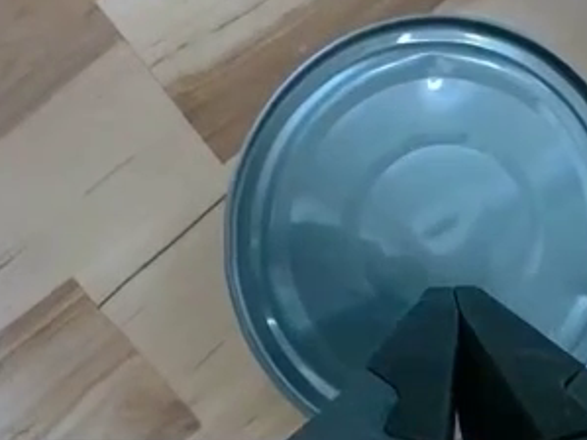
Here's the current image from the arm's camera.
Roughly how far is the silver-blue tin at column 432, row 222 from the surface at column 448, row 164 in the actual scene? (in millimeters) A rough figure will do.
13 millimeters.
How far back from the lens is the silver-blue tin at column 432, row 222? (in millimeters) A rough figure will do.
130 millimeters.
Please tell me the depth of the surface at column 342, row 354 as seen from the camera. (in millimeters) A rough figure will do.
128 millimeters.
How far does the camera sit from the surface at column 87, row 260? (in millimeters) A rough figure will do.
145 millimeters.
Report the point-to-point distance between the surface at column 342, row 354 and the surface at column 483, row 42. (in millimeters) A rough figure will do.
69 millimeters.
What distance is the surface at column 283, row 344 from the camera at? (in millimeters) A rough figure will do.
128 millimeters.
